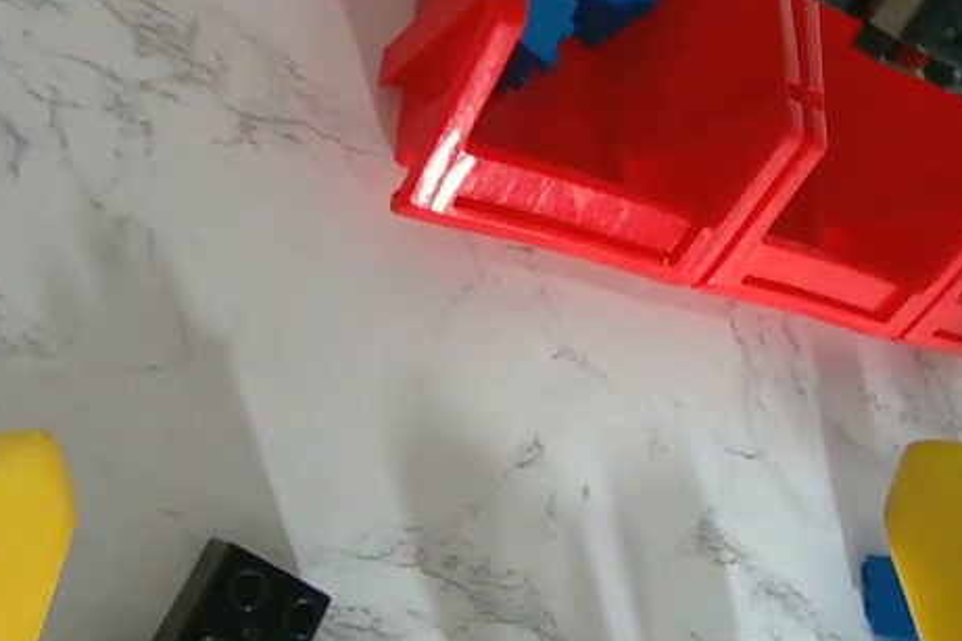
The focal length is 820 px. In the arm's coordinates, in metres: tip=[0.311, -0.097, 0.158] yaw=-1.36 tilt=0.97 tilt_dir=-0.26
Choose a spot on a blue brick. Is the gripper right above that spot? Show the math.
Blue brick: pixel (883, 594)
Spot straight below the gripper: (170, 478)
Gap right in the image ≈ 0.290 m
Gap up in the image ≈ -0.043 m
Image right, in the arm's axes = (cos(yaw), sin(yaw)) = (cos(-1.36), sin(-1.36)) = (0.209, -0.978)
Image up, in the arm's axes = (-sin(yaw), cos(yaw)) = (0.978, 0.209)
Move = gap right × image right + gap up × image up = 0.290 × (0.209, -0.978) + (-0.043) × (0.978, 0.209) = (0.019, -0.293) m
Goal = tip + move = (0.311, -0.097) + (0.019, -0.293) = (0.330, -0.390) m
Length of the move = √(0.019² + (-0.293)²) = 0.294 m
Lined up (within 0.02 m)? 0.294 ≥ 0.02, so no
